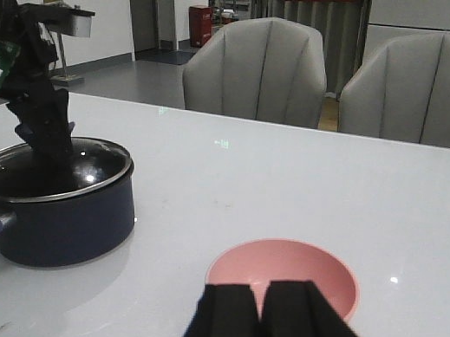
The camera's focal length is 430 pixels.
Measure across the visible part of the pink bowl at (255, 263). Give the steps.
Real size: about 13.3 cm
Opposite edges: (208, 270), (356, 283)
Apparent size = sqrt((356 - 208)^2 + (283 - 270)^2) = 149 px
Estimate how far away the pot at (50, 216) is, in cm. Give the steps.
Real size: about 11.2 cm
Opposite edges: (54, 164), (54, 266)
Apparent size = 266 - 164 = 102 px
Depth = focal length * real size / apparent size = 430 * 11.2 / 102 = 47.2 cm
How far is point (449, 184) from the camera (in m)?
0.704
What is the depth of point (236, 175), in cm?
70.7
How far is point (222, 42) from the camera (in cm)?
143.1
